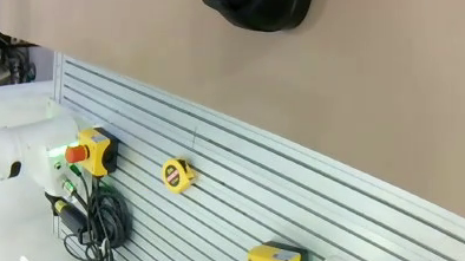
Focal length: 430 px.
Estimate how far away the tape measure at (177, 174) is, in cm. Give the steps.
Physical size ≈ 6.1 cm
Edge pixels: (168, 160), (186, 188)
Size in pixels = √((186 - 168)² + (188 - 160)²) = 33 px
Distance from the camera = focal length · physical size / size in pixels = 430 · 6.1 / 33 = 79.5 cm
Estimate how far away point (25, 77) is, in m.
2.877
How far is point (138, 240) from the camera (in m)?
0.918
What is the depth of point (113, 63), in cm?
61.4
